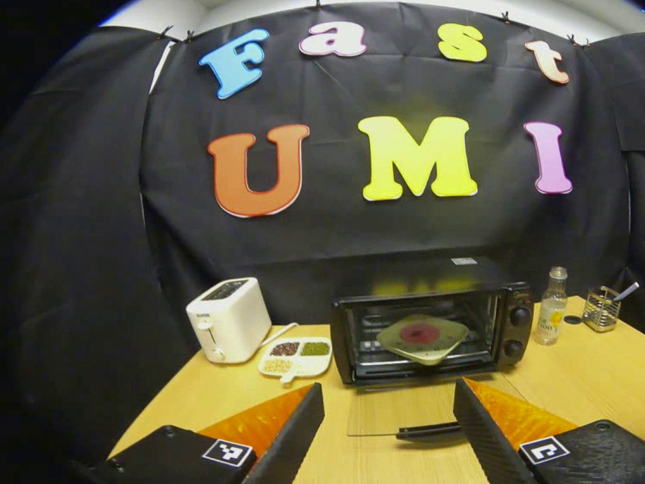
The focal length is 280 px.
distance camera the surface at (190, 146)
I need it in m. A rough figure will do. 0.73 meters
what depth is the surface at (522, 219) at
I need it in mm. 643 millimeters
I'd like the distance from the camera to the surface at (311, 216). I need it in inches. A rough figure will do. 29 inches
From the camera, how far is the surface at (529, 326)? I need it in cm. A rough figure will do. 32 centimeters
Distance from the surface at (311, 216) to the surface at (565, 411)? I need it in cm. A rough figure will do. 73 centimeters
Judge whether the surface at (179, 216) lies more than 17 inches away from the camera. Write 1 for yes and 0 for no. 1
